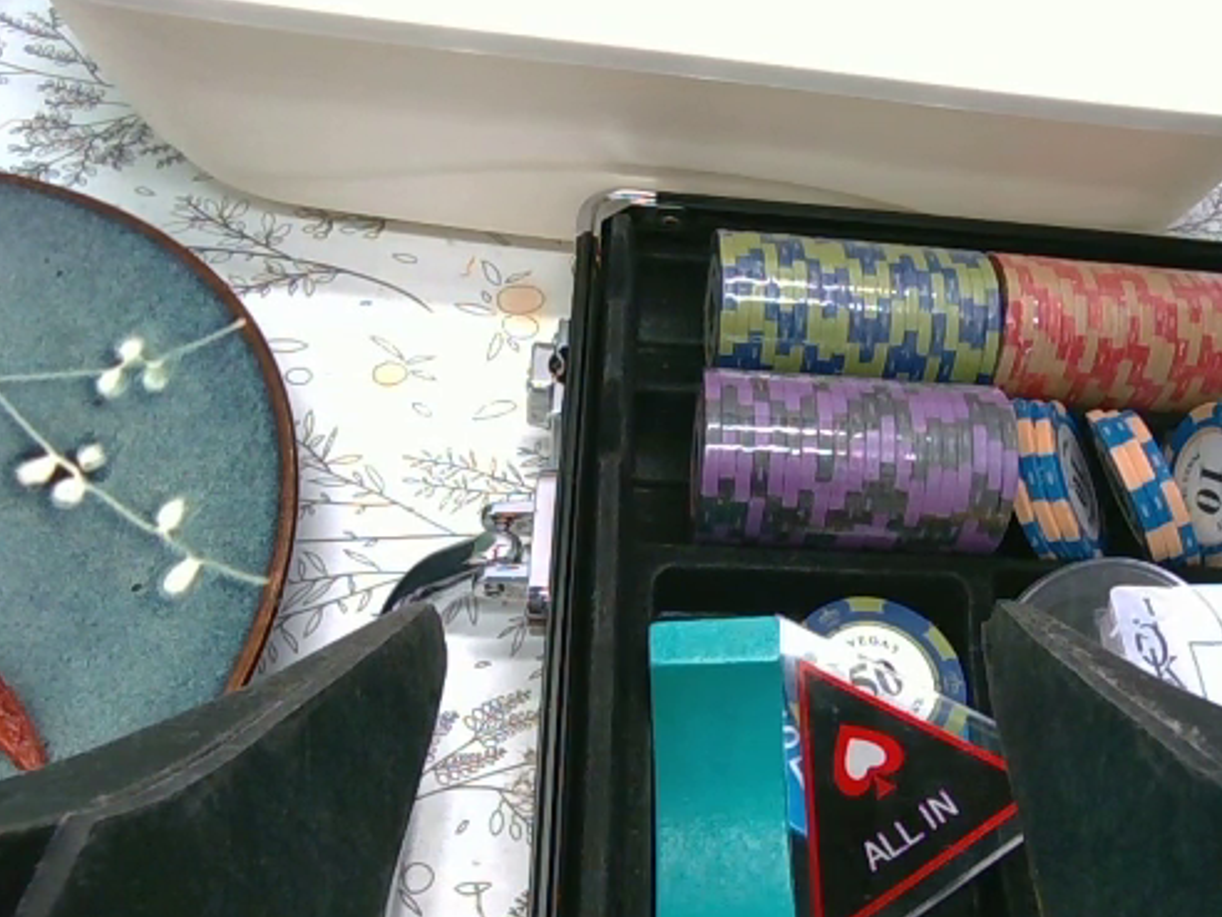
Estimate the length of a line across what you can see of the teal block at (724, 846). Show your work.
Actual span ~ 2.4 cm
Edges: (656, 848), (787, 846)
Span in the image = sqrt((787 - 656)**2 + (848 - 846)**2) = 131 px
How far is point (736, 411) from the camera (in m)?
0.200
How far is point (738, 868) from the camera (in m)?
0.175
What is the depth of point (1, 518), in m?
0.206
